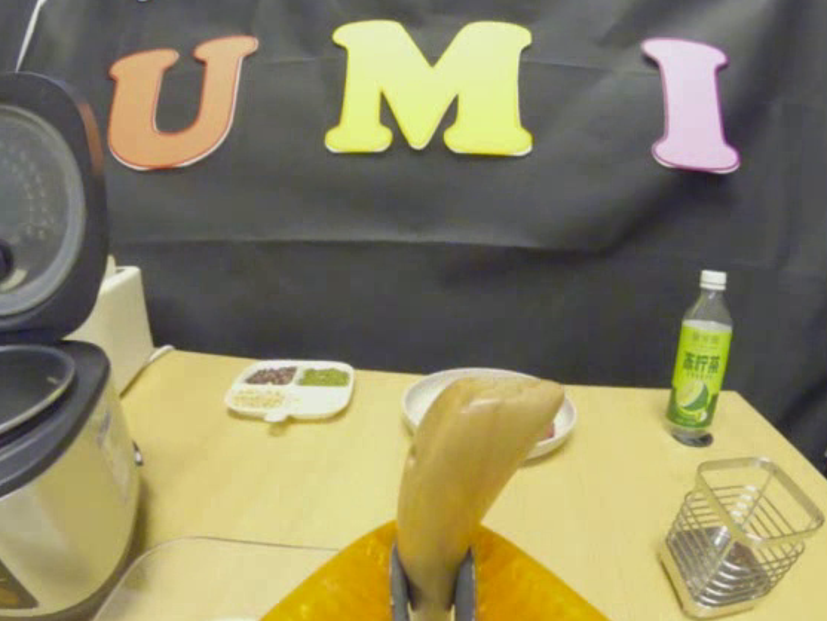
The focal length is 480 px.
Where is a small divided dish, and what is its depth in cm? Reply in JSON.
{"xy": [279, 391], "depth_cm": 58.7}
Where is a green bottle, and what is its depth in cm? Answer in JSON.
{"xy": [701, 357], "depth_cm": 48.0}
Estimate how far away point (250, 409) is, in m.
0.532
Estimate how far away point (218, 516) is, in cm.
35.4
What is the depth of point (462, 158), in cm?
75.1
